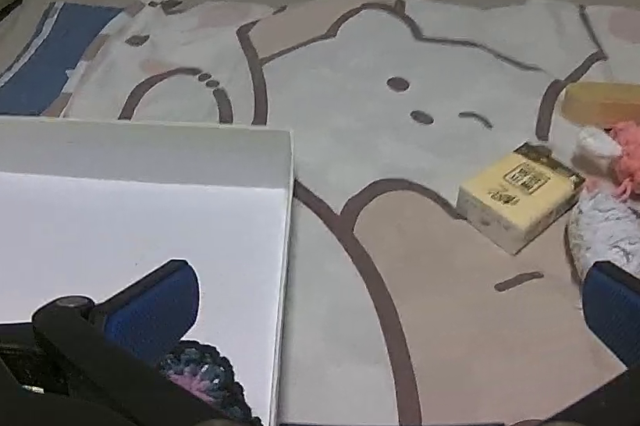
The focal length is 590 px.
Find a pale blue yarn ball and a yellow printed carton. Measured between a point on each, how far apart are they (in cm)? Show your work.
Pale blue yarn ball: pixel (609, 234), depth ≈ 32.0 cm
Yellow printed carton: pixel (517, 197), depth ≈ 36.2 cm
Offset across the image ≈ 5.1 cm
Depth offset = 36.2 − 32.0 = 4.2 cm
Distance = √(offset across the image² + depth offset²) = √(5.1² + 4.2²) = 6.6 cm
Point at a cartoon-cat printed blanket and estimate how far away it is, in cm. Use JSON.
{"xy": [392, 108], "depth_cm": 46.4}
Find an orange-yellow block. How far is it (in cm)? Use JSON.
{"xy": [604, 104], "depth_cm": 45.1}
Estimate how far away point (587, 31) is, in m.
0.575
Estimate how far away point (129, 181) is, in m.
0.379
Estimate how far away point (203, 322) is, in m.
0.297
